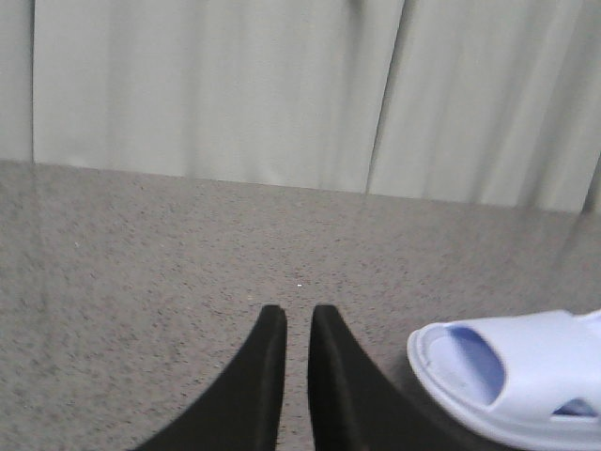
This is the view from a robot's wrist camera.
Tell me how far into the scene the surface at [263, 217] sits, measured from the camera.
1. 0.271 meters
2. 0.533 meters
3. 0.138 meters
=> 2
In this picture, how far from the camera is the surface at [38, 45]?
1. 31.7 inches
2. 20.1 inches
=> 2
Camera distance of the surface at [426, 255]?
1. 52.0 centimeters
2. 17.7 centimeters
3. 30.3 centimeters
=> 1
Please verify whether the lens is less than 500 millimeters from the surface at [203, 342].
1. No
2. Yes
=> 2
